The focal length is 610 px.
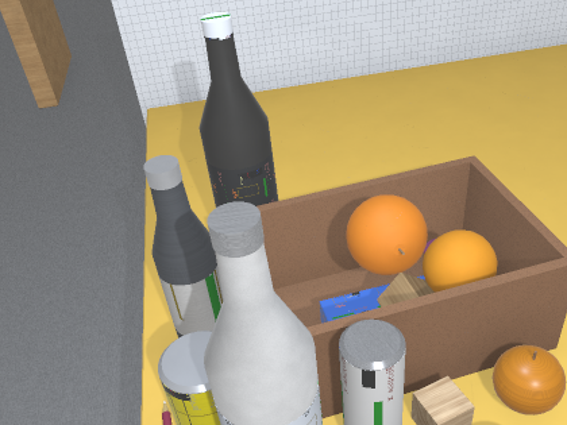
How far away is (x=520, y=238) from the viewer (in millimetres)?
617

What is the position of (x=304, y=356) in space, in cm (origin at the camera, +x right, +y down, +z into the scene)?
(1.4, 9.5, 39.0)

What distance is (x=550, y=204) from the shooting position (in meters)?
0.81

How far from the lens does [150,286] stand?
75.3 cm

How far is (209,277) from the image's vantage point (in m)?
0.59

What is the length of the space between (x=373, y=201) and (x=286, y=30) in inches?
24.45

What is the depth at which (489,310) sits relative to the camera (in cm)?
54.7

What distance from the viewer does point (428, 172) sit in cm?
68.2

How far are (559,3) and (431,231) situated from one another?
69.1 centimetres

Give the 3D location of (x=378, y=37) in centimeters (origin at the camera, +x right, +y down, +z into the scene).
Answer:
(17.7, -32.4, 114.4)

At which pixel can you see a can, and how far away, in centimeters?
[371,386], 46.7 centimeters

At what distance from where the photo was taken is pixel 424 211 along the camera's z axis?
0.71 meters

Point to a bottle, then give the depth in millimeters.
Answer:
[182, 251], 560 millimeters

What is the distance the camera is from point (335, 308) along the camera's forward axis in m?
0.64
